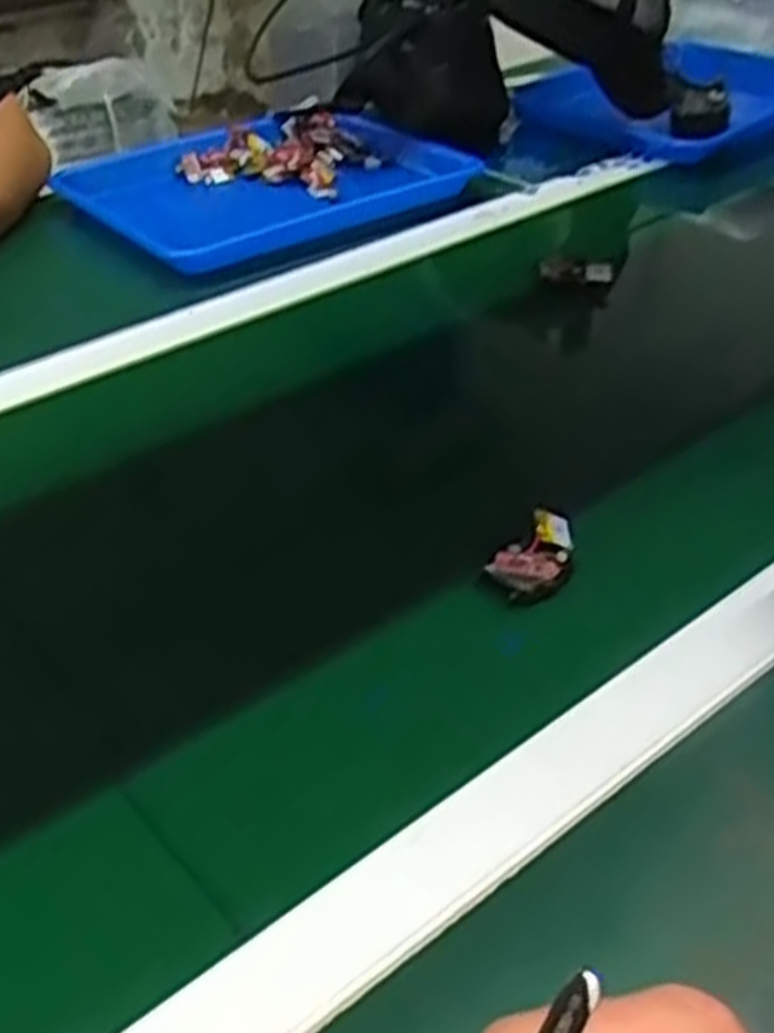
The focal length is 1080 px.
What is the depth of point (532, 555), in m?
0.552
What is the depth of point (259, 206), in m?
0.986
